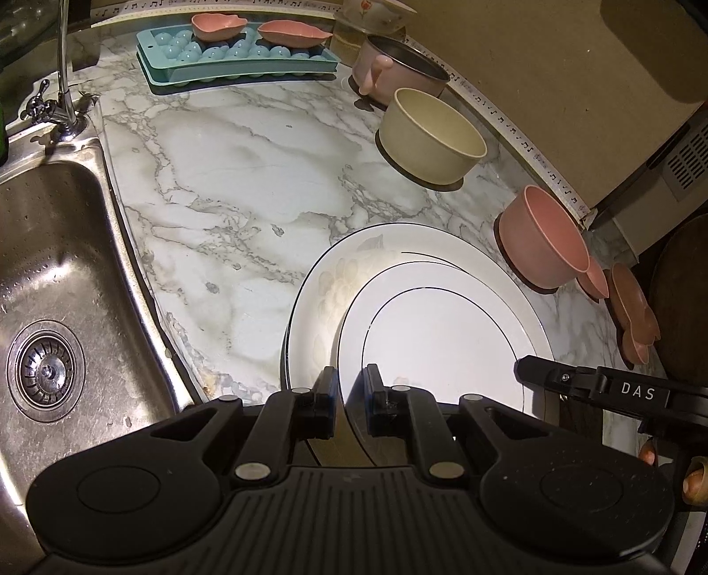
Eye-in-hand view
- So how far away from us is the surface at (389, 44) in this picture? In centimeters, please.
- 37 centimeters
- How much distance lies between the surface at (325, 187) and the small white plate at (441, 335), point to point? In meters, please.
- 0.15 meters
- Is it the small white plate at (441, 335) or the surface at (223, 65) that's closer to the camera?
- the small white plate at (441, 335)
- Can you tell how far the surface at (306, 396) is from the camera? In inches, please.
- 4 inches
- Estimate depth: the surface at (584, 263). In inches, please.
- 12 inches
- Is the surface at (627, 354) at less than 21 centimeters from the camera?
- no
